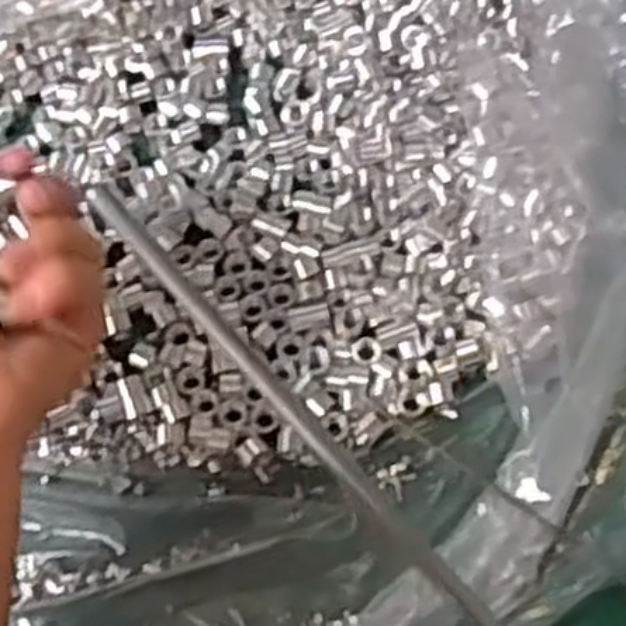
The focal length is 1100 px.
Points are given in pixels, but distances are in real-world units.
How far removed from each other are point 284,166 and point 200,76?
67 millimetres

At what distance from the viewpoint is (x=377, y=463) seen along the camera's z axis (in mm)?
443

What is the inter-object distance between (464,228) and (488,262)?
0.063 ft

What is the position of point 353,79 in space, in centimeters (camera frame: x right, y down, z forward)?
(1.9, -10.8, 50.2)

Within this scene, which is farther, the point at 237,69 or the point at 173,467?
the point at 237,69

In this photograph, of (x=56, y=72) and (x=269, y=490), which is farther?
(x=56, y=72)

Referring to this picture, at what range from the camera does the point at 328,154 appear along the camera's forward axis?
0.496m

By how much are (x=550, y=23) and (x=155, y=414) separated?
0.782 feet

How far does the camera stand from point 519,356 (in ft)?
1.477

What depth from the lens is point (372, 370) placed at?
0.456 metres

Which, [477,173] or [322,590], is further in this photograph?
[477,173]

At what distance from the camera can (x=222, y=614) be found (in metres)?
0.425

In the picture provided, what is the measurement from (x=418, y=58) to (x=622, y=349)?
158 mm

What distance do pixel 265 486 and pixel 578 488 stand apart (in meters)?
0.121

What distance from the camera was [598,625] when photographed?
0.421 m

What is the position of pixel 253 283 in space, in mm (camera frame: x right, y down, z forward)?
(-25, -13, 475)

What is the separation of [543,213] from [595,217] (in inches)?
0.84

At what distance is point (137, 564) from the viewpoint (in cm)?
42.6

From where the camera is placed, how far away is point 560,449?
433 mm

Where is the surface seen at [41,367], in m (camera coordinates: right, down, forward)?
(-0.089, 0.018, 0.364)

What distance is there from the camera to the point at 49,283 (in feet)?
1.215
